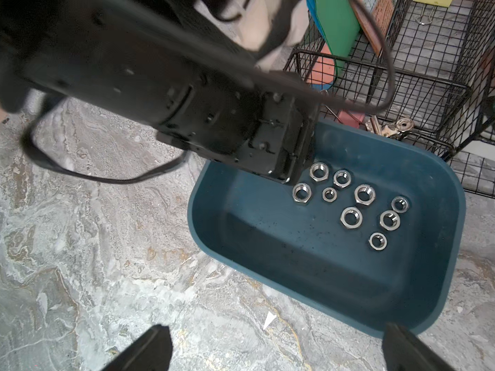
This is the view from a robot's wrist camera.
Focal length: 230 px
Am I to the right of the silver nut at pixel [351, 215], meaning I should slide left?

No

If the end effector travels 30 centimetres straight along where it's pointed, does it stop short of the silver nut at pixel [351, 215]?

No

